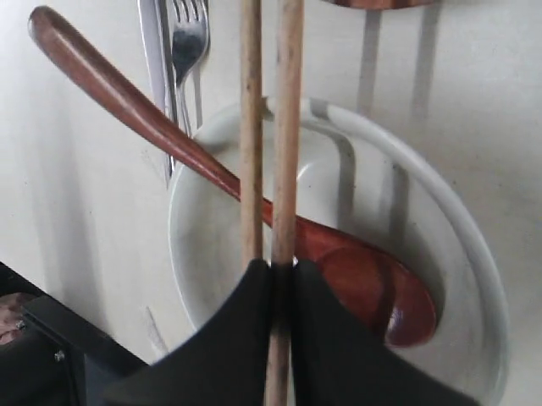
(1) Is it the case that the bowl at (207, 255) lies farther from the camera than pixel (449, 155)?
Solution: Yep.
(2) Which sits closer to the camera, pixel (75, 296) or pixel (70, 113), in this frame?
Solution: Pixel (70, 113).
(3) distance from camera to pixel (359, 249) (cm)?
Solution: 15.4 centimetres.
(4) Quick check: how far is the bowl at (207, 255) from pixel (449, 155) (cm)?
Solution: 10.6 centimetres.
(5) What's the distance to pixel (362, 308) from the camera position (cm)?
Solution: 15.6 centimetres.
(6) Tell me how far into the scene pixel (520, 270) sits, measured from the camera. Use cm.
Solution: 14.6 centimetres.
(7) How far away does pixel (432, 228) sit from the point where this was shot (cm)?
Solution: 15.6 centimetres.
(8) Distance between pixel (432, 228) and pixel (359, 249) please
Use cm.
Solution: 2.9 centimetres.
